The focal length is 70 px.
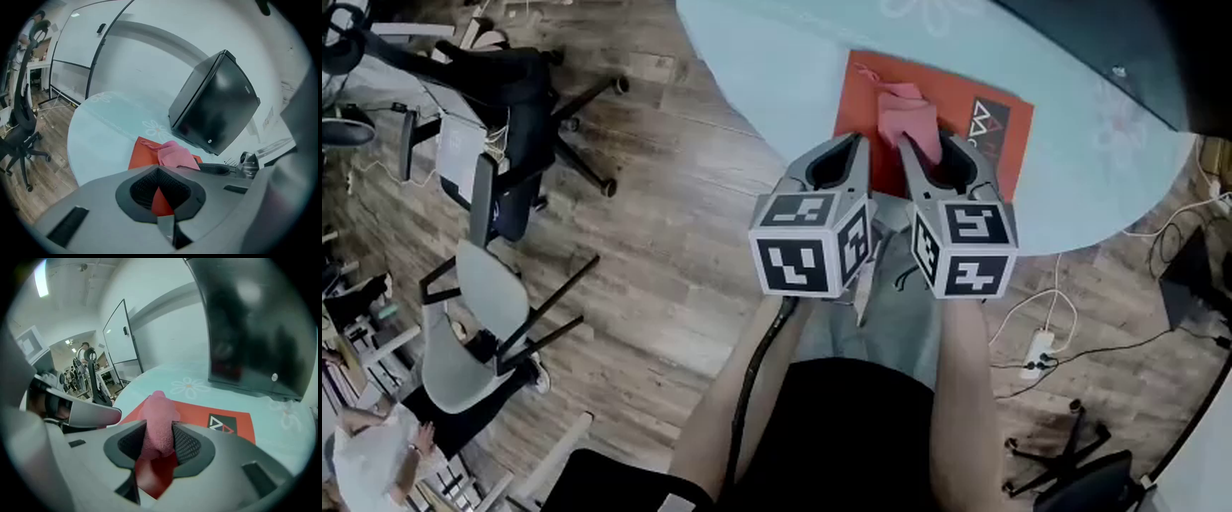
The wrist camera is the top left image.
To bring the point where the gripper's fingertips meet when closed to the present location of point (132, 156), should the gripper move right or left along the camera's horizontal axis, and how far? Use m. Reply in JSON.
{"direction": "left", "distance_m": 0.063}

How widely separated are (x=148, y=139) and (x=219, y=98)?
0.335 meters

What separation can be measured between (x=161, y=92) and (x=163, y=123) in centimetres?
55.1

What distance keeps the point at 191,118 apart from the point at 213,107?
0.345ft

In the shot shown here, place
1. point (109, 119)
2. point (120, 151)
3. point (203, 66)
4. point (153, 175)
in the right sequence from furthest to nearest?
point (203, 66) > point (109, 119) > point (120, 151) > point (153, 175)

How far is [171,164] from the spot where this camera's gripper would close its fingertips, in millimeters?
34

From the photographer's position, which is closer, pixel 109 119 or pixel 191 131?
pixel 109 119

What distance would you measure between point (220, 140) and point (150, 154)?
415mm

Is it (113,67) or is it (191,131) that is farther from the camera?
(113,67)

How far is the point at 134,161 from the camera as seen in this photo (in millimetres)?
136

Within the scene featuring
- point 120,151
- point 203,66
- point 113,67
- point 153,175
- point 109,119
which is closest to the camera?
point 153,175

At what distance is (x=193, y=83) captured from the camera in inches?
14.01

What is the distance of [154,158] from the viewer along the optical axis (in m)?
0.162

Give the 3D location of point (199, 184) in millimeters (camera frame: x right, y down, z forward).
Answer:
(37, 52, 53)

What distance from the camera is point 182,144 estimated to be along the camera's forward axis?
34.9 centimetres

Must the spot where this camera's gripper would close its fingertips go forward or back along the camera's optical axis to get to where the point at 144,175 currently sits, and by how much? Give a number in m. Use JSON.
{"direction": "back", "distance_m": 0.035}

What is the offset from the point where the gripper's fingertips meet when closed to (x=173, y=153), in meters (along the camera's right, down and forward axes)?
(0.020, 0.000, 0.032)

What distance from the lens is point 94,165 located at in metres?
0.110

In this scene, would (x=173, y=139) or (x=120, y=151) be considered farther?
(x=173, y=139)

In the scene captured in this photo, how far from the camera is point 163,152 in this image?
152mm

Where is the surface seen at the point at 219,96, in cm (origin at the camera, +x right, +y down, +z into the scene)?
(25.1, -13.0, 25.4)

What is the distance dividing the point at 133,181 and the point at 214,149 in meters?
0.491

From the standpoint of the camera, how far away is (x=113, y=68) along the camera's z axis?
26.85 inches

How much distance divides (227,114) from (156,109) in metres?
0.463

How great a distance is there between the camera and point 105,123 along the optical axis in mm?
213

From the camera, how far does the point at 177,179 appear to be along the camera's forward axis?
0.216ft

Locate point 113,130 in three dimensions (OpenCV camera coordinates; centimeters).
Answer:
(-14.0, 0.9, 20.9)
